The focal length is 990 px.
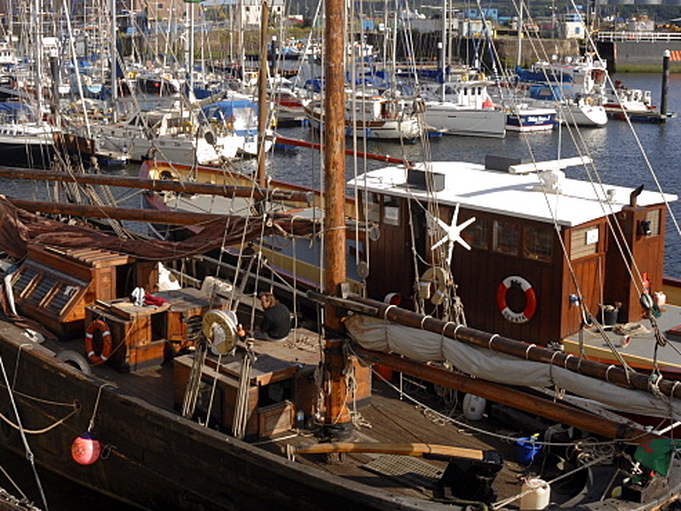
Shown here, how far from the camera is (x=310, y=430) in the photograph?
1431 cm

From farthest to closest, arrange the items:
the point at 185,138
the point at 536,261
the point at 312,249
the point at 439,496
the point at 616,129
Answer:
the point at 616,129
the point at 185,138
the point at 312,249
the point at 536,261
the point at 439,496

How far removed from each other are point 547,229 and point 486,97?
5491 cm

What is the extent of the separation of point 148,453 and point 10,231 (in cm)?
610

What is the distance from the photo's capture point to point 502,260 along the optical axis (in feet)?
57.4

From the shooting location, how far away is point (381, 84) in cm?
7544

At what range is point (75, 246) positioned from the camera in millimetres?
17599

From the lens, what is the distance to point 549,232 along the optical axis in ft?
55.1

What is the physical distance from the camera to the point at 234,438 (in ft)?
44.8

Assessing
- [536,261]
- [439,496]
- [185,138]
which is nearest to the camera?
[439,496]

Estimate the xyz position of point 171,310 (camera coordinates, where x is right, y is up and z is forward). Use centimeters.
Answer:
(-277, -89, 1619)

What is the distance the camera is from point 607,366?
12.0m

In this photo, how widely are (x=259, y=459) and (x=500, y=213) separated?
6.45m

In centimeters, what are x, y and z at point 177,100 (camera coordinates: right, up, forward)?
(-867, 827, 5189)

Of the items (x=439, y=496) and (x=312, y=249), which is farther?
(x=312, y=249)

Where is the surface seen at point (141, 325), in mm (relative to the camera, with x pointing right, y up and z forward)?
(-3203, -1119, 15844)

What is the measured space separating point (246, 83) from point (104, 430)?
173ft

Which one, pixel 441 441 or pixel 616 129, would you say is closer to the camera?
pixel 441 441

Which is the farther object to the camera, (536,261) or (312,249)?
(312,249)

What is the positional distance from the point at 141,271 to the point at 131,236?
1263 mm

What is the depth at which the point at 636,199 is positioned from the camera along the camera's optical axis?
57.7ft

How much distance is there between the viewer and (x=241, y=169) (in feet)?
158

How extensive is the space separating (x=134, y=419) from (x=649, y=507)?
23.6ft
